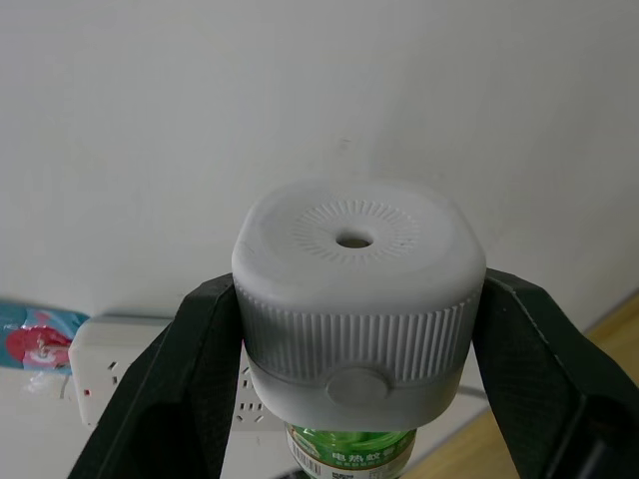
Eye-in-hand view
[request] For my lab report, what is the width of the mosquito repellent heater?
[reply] Approx. 5 centimeters.
